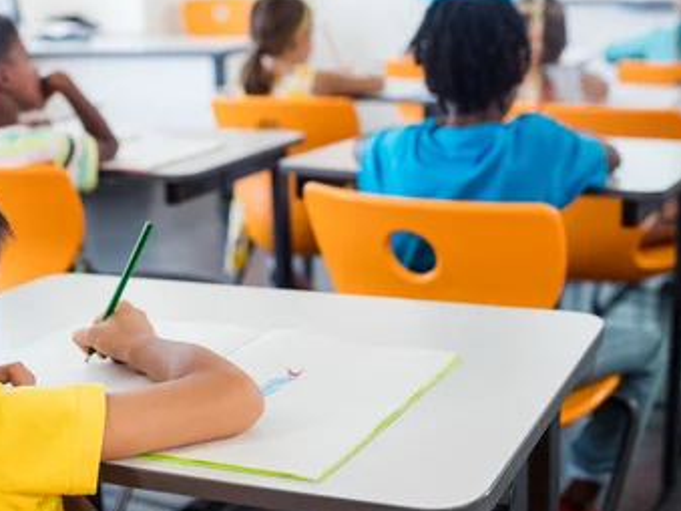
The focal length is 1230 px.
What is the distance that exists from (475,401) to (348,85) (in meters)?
2.74

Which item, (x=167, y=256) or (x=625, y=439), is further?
(x=167, y=256)

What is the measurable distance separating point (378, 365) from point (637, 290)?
299 cm

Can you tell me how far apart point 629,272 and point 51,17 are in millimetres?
5160

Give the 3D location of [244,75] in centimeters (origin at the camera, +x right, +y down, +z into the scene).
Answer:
(-30, -55, 379)

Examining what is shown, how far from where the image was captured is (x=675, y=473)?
2.67m

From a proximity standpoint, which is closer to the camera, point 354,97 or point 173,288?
point 173,288

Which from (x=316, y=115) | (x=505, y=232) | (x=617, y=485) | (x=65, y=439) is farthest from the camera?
(x=316, y=115)

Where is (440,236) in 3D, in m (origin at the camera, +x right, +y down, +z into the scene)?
(0.15, -0.03, 1.82)

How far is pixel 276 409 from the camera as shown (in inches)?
46.1

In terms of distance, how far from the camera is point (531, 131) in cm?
212

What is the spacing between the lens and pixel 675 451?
8.53 feet

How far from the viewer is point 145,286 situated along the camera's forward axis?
1.69m

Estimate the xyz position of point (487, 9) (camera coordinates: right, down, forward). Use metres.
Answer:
(0.26, -0.44, 2.21)

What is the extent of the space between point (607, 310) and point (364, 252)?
217cm

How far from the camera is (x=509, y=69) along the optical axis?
2.22 m

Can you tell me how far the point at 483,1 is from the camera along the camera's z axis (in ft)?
7.28

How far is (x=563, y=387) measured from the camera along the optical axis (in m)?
1.24

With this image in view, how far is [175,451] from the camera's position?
1087 millimetres

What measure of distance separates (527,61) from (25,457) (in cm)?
152

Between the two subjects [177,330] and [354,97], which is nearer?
[177,330]

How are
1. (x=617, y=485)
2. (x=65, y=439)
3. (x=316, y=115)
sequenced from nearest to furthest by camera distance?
(x=65, y=439) → (x=617, y=485) → (x=316, y=115)

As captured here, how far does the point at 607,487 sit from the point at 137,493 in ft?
3.53
